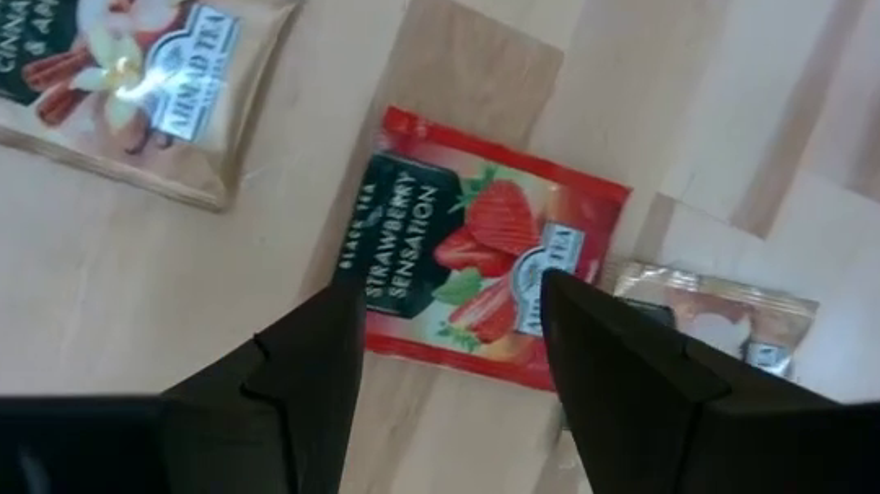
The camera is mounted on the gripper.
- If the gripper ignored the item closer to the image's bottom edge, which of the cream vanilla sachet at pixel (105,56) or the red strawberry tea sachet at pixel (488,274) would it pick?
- The cream vanilla sachet
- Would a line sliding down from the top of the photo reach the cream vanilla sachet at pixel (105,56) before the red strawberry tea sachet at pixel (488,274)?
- Yes
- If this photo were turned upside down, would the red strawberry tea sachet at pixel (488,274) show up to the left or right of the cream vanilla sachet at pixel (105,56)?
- Left
